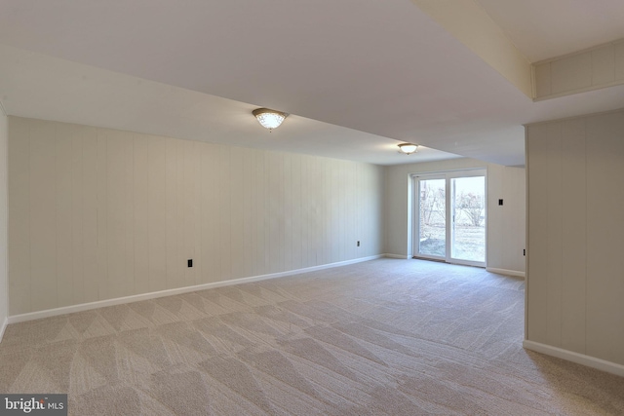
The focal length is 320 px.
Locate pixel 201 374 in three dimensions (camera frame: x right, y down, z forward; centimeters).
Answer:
(-84, 127, 243)

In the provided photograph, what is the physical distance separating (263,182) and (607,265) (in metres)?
4.58

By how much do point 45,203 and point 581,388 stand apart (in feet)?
17.8

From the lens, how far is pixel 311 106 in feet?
7.70

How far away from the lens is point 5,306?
3.41 metres

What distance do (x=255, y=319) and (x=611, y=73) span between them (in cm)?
362

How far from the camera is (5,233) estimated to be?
3.41m

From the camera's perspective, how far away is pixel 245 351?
2814 mm

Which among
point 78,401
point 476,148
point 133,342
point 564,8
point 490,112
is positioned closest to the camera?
point 564,8

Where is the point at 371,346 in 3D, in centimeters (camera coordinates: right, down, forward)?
(55, 126, 291)

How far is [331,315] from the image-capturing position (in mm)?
3754

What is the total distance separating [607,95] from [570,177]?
781mm

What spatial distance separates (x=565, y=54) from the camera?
2.01m

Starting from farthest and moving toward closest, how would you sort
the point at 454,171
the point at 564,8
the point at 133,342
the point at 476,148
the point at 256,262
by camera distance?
the point at 454,171
the point at 256,262
the point at 476,148
the point at 133,342
the point at 564,8

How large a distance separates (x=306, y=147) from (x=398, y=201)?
336 cm

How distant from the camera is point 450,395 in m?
2.17

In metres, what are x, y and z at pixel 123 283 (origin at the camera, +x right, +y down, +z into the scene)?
(-2.51, 1.01, 4.25)

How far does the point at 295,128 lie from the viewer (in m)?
4.09

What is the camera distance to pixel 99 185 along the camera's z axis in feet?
13.4

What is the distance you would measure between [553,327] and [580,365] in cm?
31

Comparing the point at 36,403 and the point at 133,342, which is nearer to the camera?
the point at 36,403

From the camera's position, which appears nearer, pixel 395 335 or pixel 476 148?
pixel 395 335

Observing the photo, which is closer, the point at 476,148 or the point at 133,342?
the point at 133,342
